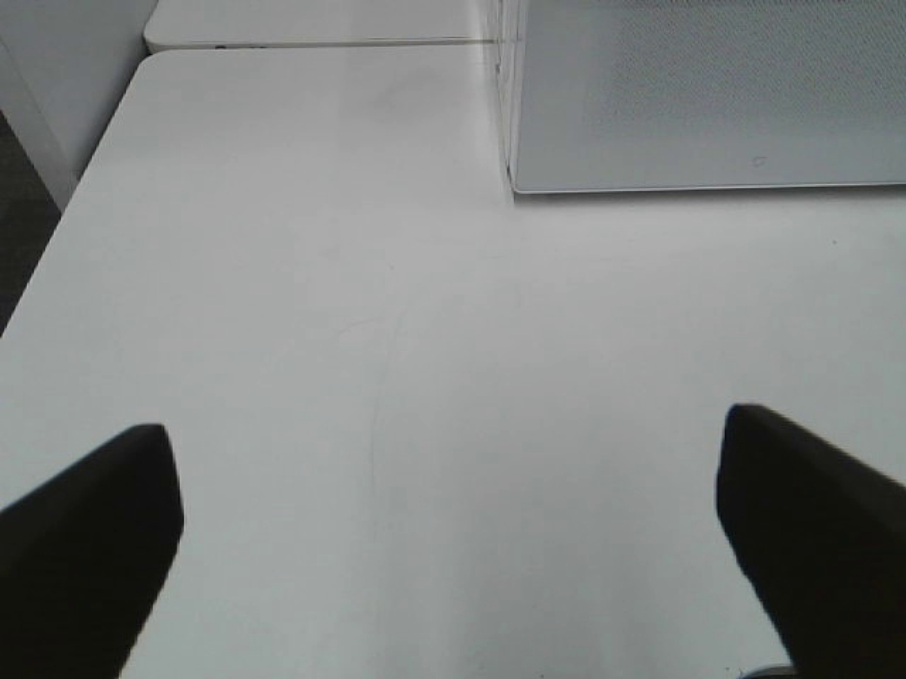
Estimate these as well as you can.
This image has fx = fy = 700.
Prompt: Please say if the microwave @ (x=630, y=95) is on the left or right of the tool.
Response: right

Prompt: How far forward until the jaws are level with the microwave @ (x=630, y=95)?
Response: 381 millimeters

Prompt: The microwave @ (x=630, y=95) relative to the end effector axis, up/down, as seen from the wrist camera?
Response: 39 millimeters up

